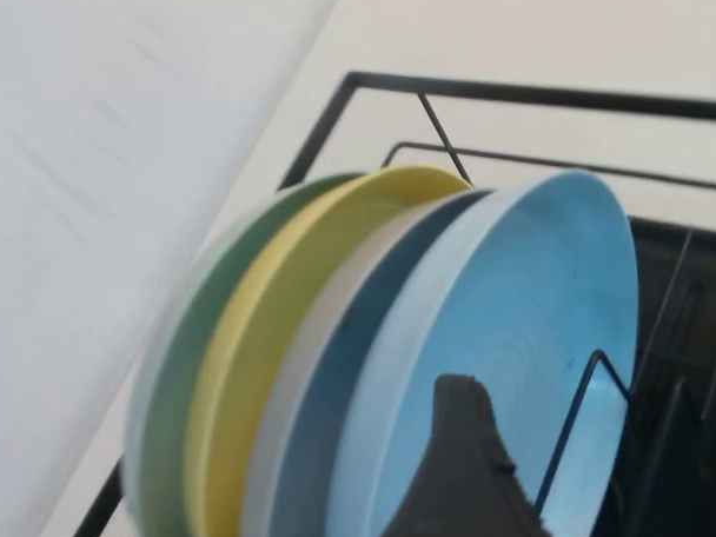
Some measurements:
- In this picture, how far from the camera is the spot at (524,145)? Report lengths in cm. Tell me briefly.
- Looks like 45.0 cm.
- need distance the spot at (357,64) to the spot at (671,131)
Report lengths in cm. Tell me briefly.
- ~25.7 cm
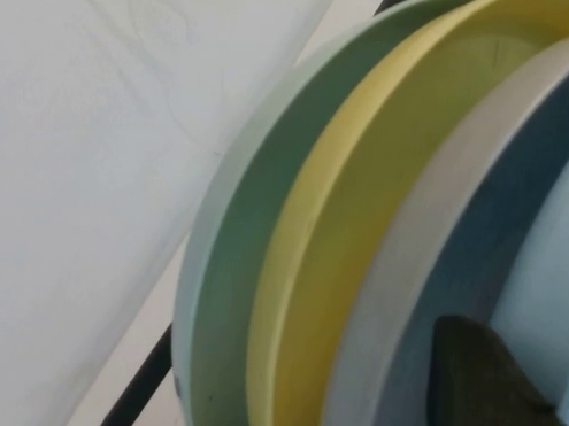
- In this picture, how far from the camera is the spot at (491,395)? Report lengths in cm. Tell me briefly.
- Looks like 8.5 cm.
- need distance the spot at (487,365) to the spot at (548,326)
Report lengths in cm. Tell me briefly.
- ~1.2 cm
